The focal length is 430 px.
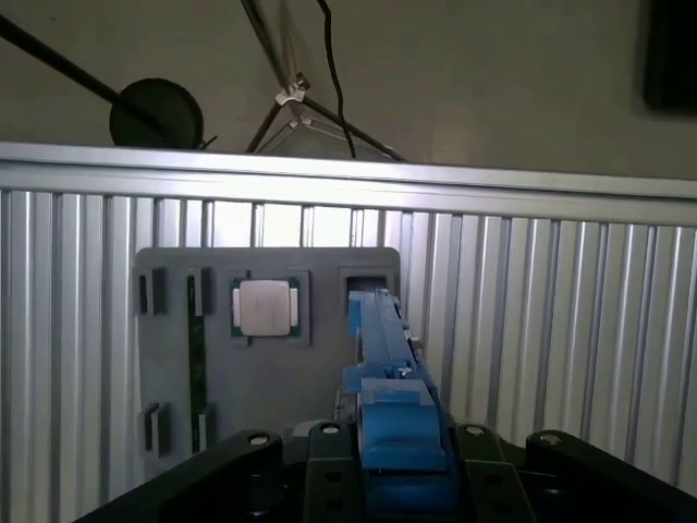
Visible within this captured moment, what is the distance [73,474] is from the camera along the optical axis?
33.7cm

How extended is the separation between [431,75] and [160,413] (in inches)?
43.66

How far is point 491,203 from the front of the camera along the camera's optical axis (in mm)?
340

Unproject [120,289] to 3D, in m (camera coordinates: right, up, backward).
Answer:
(-0.178, -0.017, -0.336)

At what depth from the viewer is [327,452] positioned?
101mm

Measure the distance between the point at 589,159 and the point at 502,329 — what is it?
104.2 cm

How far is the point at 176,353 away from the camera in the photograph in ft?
1.082

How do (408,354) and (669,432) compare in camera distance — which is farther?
(669,432)

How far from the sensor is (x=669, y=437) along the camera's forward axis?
1.162ft

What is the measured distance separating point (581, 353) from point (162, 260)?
0.339 meters

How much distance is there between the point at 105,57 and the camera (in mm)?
1132

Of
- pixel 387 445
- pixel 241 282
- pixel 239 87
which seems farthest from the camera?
pixel 239 87

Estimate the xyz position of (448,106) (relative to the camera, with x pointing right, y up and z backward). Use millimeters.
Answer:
(270, 435, -1159)

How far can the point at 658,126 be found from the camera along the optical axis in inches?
46.00

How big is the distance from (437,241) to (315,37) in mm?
1020

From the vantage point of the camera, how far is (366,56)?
1157mm

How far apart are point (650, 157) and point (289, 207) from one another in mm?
1240

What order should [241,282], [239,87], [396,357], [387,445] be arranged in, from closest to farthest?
[387,445] < [396,357] < [241,282] < [239,87]

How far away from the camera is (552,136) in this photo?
1.167 metres

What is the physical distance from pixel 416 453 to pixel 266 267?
0.792ft

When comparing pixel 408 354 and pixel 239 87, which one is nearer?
pixel 408 354

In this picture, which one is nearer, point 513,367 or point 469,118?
point 513,367

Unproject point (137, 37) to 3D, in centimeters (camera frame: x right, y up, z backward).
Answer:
(-55.9, 61.2, -113.4)
